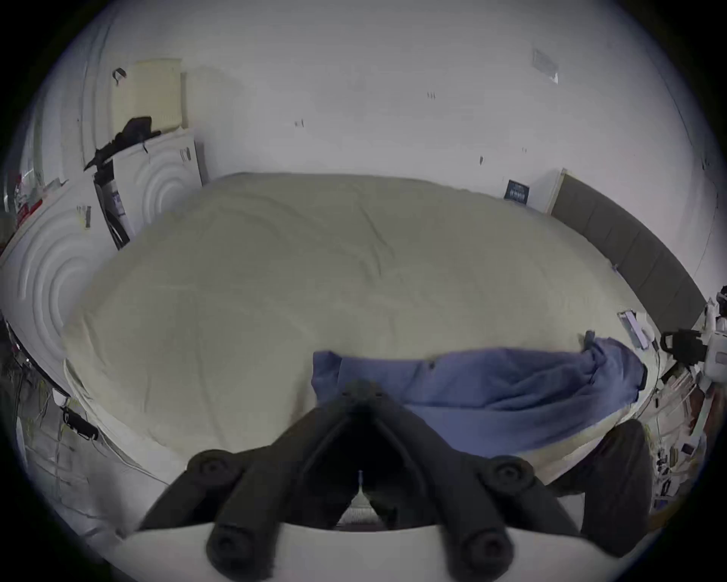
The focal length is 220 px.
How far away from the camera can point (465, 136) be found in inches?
33.21

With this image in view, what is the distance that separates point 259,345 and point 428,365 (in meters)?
0.22

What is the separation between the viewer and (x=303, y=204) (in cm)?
58.0

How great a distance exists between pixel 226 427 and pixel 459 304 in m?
0.37

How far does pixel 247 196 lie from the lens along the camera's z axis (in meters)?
0.63

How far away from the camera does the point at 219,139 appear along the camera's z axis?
82.9 cm

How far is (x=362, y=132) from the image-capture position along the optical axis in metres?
0.87

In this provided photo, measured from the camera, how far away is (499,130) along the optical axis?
784 millimetres

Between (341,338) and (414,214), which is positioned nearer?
(341,338)

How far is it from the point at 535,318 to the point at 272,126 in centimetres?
130.6

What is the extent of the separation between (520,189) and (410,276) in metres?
1.23

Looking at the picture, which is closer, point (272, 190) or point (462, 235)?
point (462, 235)

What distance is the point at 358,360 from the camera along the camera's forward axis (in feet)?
0.82

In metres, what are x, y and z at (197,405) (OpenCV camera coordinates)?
(-0.204, 0.139, 0.185)

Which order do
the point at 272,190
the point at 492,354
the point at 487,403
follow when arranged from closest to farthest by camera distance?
the point at 487,403 → the point at 492,354 → the point at 272,190

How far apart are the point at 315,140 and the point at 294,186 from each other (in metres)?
0.40

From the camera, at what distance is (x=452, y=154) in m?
0.92

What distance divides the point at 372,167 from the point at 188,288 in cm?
100.4

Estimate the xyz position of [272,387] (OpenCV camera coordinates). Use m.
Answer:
(-0.107, 0.111, 0.220)

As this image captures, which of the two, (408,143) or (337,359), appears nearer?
(337,359)

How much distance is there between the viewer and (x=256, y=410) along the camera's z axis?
198 mm

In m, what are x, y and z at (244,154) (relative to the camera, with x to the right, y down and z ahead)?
(-0.664, -0.766, 0.912)

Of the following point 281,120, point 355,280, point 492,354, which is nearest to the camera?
point 492,354
